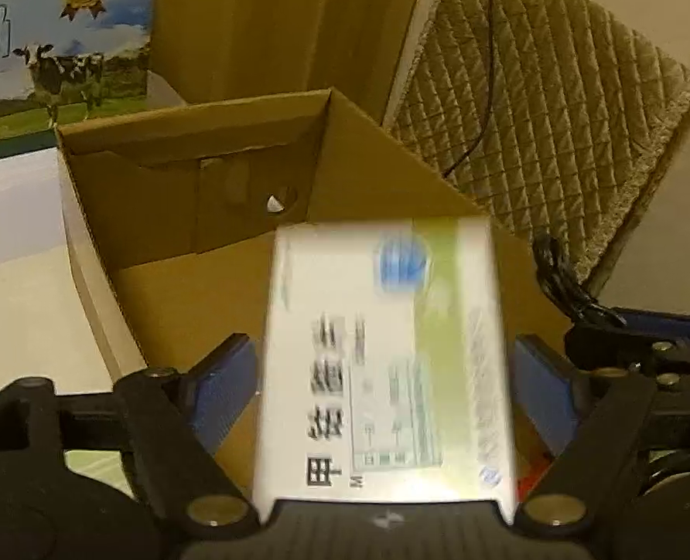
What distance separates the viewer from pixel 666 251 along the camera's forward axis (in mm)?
722

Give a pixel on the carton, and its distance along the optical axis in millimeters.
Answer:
(206, 174), 401 millimeters

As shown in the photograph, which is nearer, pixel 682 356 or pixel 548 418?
pixel 548 418

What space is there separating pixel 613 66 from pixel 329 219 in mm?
435

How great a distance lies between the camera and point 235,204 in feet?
1.44

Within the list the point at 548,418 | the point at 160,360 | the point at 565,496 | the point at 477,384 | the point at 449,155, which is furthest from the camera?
the point at 449,155

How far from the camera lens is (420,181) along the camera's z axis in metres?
0.37

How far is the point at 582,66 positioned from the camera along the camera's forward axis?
66.3cm

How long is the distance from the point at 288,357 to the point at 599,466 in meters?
0.09

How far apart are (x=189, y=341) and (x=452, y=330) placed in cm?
27.5

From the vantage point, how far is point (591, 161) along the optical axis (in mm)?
683

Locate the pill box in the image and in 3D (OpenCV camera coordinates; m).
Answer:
(383, 352), at (0.010, 0.019, 0.147)

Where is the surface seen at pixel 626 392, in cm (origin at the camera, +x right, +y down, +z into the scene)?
(4.8, 2.1, 9.1)

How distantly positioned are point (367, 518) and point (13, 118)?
1.755 feet

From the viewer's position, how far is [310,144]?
0.44 metres

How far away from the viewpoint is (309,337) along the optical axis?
0.496 ft

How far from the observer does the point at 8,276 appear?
387 millimetres

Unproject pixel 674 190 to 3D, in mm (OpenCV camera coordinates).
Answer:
(443, -111, 683)

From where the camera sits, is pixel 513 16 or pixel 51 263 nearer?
pixel 51 263
